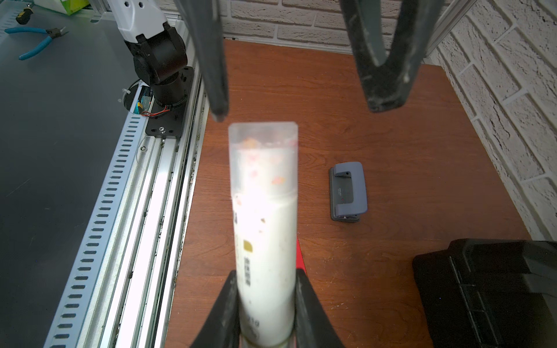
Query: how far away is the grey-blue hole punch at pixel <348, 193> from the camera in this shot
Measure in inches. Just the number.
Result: 15.4
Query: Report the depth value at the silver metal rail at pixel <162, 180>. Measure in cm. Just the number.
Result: 37.3
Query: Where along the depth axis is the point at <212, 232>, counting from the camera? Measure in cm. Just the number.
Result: 34.2
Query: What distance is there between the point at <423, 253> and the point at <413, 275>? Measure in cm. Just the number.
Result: 4.3
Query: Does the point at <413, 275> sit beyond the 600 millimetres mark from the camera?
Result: No
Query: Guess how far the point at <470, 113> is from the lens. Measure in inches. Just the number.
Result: 21.6
